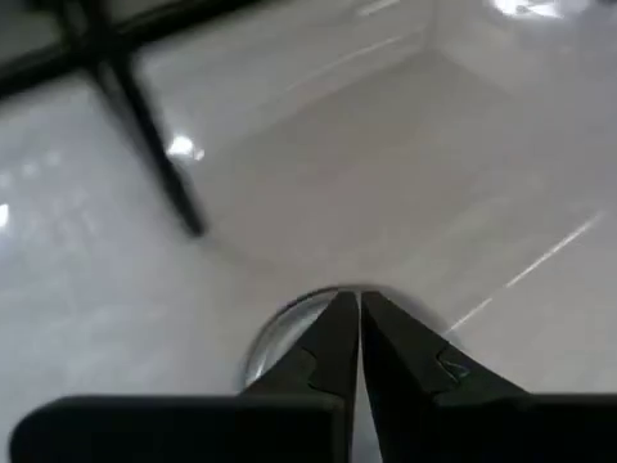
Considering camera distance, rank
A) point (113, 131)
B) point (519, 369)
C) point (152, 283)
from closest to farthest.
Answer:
point (519, 369) → point (152, 283) → point (113, 131)

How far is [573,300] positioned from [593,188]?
0.262ft

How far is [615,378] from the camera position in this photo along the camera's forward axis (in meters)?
0.178

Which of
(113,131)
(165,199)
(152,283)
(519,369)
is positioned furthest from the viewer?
(113,131)

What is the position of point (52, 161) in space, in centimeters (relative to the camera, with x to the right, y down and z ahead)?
(-16.5, -4.5, 27.3)

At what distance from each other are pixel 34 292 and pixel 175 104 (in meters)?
0.153

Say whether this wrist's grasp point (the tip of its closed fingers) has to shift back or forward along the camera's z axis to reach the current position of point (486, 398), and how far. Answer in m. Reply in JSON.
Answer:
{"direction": "back", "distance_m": 0.054}

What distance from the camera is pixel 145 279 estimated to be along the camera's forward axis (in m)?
0.220

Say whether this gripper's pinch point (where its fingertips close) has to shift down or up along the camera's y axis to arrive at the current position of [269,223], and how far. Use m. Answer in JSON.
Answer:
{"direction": "up", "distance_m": 0.025}

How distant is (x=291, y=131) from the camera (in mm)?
277

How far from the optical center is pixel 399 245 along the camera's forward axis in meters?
0.223

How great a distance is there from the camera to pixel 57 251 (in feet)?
0.765

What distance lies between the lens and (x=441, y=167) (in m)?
0.254

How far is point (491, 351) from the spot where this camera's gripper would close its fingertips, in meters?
0.112

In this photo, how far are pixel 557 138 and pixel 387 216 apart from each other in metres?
0.131

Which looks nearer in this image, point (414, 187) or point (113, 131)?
point (414, 187)

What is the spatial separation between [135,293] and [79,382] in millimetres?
47

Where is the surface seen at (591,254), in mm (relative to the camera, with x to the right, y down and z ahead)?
(150, 12, 214)

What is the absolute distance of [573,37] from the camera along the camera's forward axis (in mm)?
325

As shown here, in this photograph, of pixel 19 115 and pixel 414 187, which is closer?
pixel 414 187

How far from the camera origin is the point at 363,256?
0.221 metres

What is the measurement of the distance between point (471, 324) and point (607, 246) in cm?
9.2

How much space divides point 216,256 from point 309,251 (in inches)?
1.96

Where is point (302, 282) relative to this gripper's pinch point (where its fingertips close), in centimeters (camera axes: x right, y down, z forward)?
(-1.6, 0.6, 10.5)

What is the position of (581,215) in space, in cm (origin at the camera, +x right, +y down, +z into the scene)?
(15.4, -0.9, 22.8)

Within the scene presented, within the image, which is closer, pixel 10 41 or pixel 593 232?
pixel 593 232

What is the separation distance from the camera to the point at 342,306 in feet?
0.308
